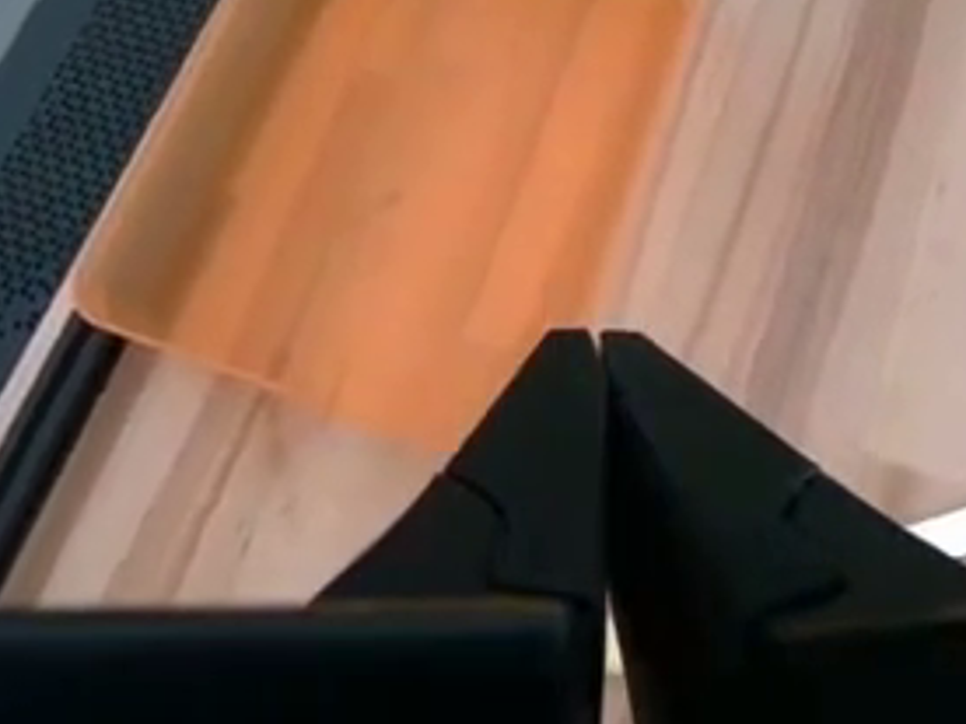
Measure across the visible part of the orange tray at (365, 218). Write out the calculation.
Real span ≈ 19.2 cm
Edges: (207, 32), (631, 195)
Span in pixels = √((631 − 207)² + (195 − 32)²) = 454 px
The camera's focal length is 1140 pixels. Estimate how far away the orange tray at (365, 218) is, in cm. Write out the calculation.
Depth = focal length × real span / span in pixels = 1140 × 19.2 / 454 = 48.2 cm
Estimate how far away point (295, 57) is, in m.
0.521
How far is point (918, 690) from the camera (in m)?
0.041
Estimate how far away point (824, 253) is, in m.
0.465
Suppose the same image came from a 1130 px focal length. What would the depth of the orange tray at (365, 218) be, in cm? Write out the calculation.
Depth = focal length × real span / span in pixels = 1130 × 19.2 / 454 = 47.8 cm
